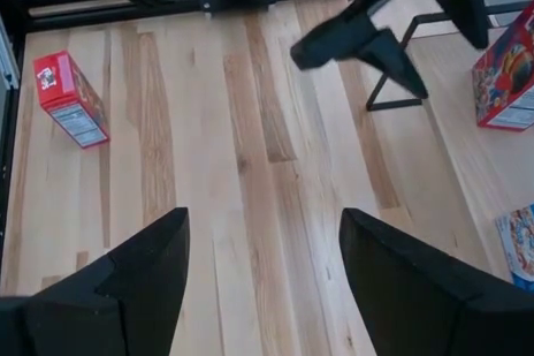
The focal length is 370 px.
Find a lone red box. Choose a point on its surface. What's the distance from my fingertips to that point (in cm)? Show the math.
Where the fingertips would meet: at (267, 224), depth ≈ 10.9 cm
Lone red box: at (70, 98), depth ≈ 43.5 cm
Ahead = object depth - fingertip depth = 43.5 - 10.9 = 32.6 cm
Right of the fingertips ≈ -19.9 cm
Down from the fingertips ≈ -9.2 cm
Distance = √(ahead² + right² + down²) = √(32.6² + (-19.9)² + (-9.2)²) = 39.3 cm
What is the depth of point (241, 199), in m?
0.502
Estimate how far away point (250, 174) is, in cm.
51.5
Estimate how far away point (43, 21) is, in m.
0.618
